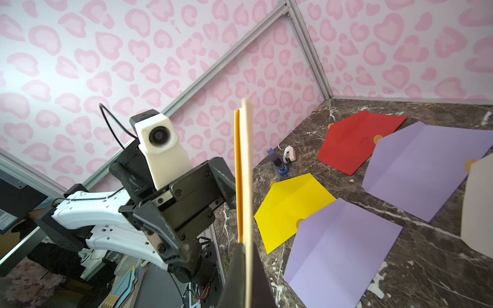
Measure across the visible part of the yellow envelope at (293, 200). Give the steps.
Real span ≈ 21.9 cm
Edge pixels: (259, 229), (317, 181)
Span in pixels = √((317 − 259)² + (229 − 181)²) = 75 px
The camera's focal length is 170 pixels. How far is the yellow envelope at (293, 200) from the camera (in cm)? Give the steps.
Depth = focal length × real span / span in pixels = 170 × 21.9 / 75 = 49.6 cm
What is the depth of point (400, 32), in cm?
44.3
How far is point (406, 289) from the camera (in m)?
0.267
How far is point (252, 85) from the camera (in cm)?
71.1
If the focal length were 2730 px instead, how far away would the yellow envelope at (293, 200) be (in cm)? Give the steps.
Depth = focal length × real span / span in pixels = 2730 × 21.9 / 75 = 797.2 cm
